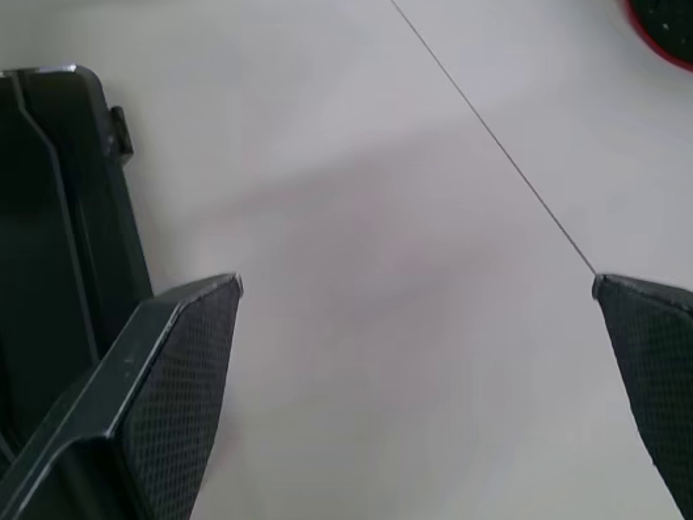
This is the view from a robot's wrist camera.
**Question:** Which is the closer of the two, the spot at pixel column 75, row 297 or the spot at pixel column 663, row 309?
[A] the spot at pixel column 75, row 297 [B] the spot at pixel column 663, row 309
**Answer:** B

**Question:** distance from camera to the spot at pixel column 193, row 473?
[A] 7.6 cm [B] 4.2 cm [C] 13.8 cm [D] 25.0 cm
**Answer:** A

**Question:** Can you tell how far the spot at pixel column 630, row 378 is from the camera?
[A] 9.0 cm [B] 14.2 cm
**Answer:** A

